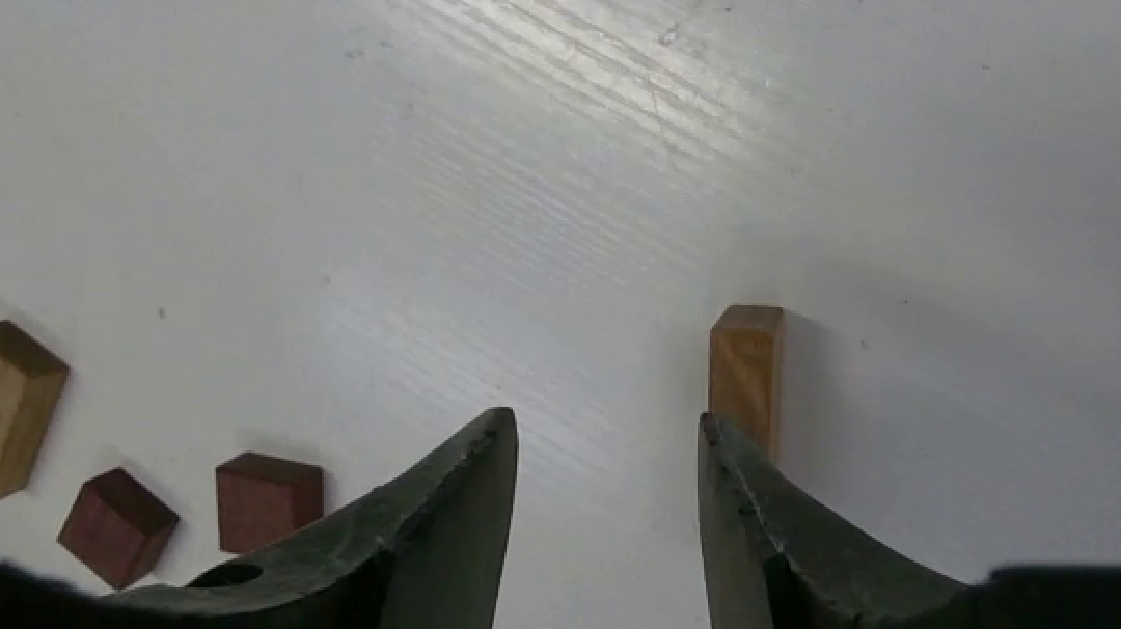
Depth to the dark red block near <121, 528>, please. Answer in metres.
0.270 metres
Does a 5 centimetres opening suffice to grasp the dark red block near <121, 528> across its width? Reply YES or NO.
YES
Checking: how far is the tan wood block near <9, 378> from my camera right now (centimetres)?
26.7 centimetres
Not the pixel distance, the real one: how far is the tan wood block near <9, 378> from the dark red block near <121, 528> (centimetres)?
6.2 centimetres
